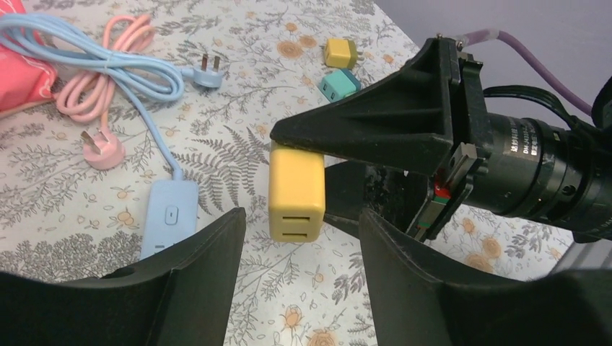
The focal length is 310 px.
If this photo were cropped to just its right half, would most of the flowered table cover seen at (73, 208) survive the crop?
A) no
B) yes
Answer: A) no
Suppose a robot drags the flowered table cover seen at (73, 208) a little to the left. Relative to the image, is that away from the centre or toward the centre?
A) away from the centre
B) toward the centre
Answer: A) away from the centre
